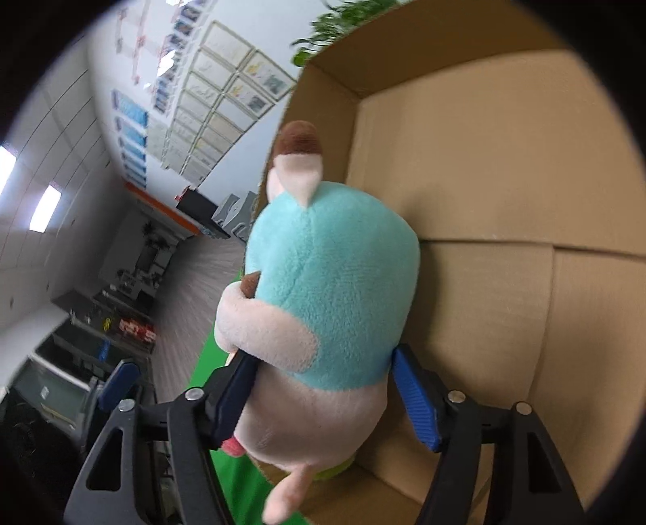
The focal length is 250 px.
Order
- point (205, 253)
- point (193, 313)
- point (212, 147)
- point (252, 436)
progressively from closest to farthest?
point (252, 436) → point (212, 147) → point (193, 313) → point (205, 253)

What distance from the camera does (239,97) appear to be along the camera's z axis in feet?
4.26

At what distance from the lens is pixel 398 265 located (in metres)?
0.11

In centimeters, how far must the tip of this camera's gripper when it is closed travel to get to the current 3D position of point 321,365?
3.2

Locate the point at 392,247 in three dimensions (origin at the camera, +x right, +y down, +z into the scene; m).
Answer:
(0.030, -0.014, 0.108)

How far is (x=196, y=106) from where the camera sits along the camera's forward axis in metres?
1.45

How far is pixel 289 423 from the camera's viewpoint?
9.7 centimetres

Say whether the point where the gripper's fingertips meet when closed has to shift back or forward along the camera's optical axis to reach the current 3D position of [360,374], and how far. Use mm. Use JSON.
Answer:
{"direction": "back", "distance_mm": 27}

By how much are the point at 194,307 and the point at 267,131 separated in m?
2.54

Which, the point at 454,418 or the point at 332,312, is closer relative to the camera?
the point at 454,418

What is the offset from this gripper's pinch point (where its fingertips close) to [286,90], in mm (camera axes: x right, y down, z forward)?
(-226, -1157, 1026)

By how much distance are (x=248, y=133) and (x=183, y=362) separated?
8.610 feet

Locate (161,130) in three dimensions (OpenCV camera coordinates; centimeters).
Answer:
(-174.8, -158.2, 187.1)

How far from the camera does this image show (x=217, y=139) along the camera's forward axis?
1843 mm

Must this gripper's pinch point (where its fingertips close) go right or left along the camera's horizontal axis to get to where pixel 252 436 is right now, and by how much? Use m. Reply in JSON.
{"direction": "left", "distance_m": 0.035}

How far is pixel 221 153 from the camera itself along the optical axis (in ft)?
6.74

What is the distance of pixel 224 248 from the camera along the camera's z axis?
3.26 meters

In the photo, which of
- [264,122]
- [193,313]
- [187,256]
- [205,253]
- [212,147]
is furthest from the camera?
[187,256]

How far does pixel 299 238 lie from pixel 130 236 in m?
6.85

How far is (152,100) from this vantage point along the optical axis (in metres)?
1.40

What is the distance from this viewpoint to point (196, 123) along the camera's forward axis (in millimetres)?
1676

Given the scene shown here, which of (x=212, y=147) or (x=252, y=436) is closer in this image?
(x=252, y=436)

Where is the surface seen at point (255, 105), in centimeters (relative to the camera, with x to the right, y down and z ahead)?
(-47.0, -118.3, 134.7)

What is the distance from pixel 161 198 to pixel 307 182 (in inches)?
217.15

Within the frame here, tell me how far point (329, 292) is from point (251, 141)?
6.828 ft

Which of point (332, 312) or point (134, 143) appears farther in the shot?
point (134, 143)

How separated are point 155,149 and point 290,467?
3538 mm
